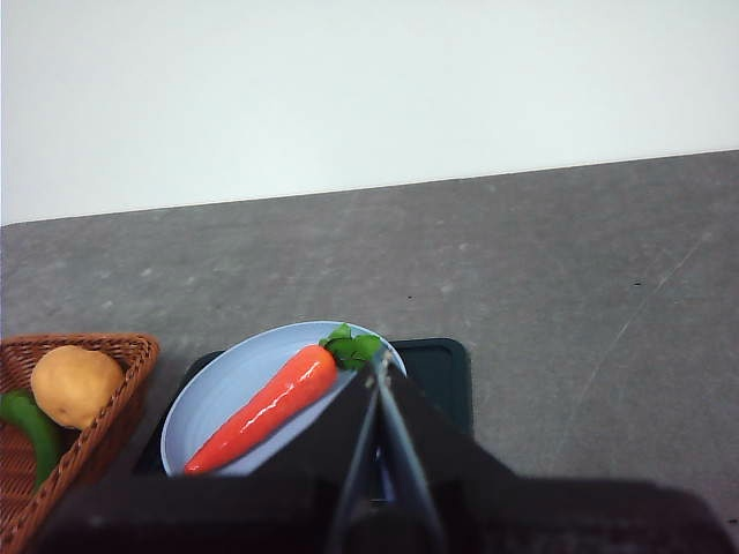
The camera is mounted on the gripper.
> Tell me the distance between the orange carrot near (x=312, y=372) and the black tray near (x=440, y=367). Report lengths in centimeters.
11.3 cm
